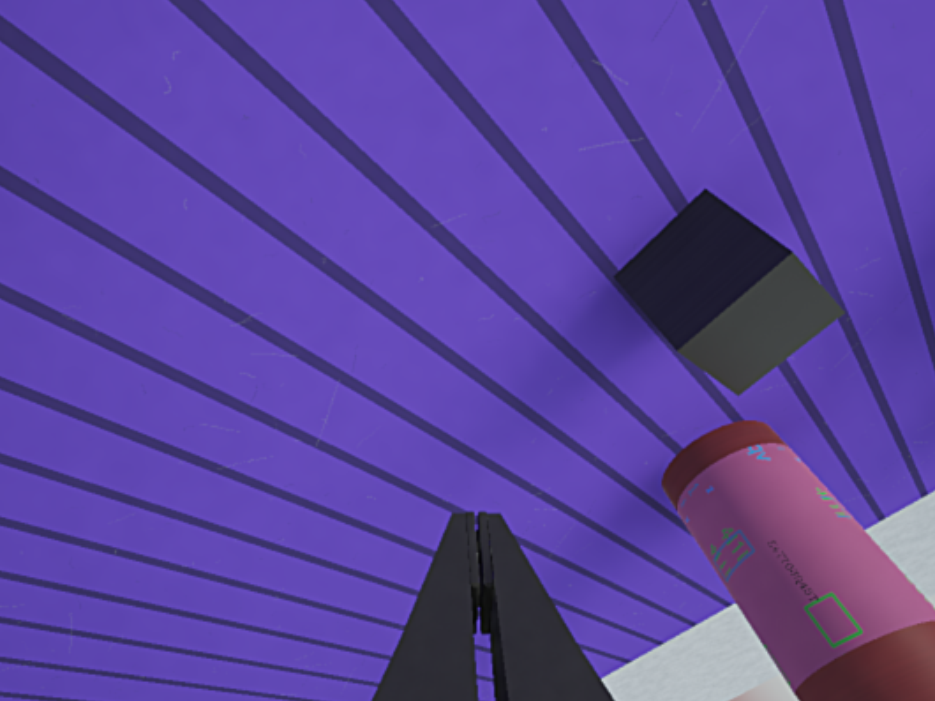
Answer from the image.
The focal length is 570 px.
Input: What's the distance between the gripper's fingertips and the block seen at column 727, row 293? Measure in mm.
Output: 102 mm
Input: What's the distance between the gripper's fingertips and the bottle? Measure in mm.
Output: 175 mm
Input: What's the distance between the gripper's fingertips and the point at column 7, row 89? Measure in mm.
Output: 146 mm
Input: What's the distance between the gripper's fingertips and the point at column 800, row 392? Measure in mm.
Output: 224 mm
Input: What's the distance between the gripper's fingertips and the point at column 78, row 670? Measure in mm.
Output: 263 mm
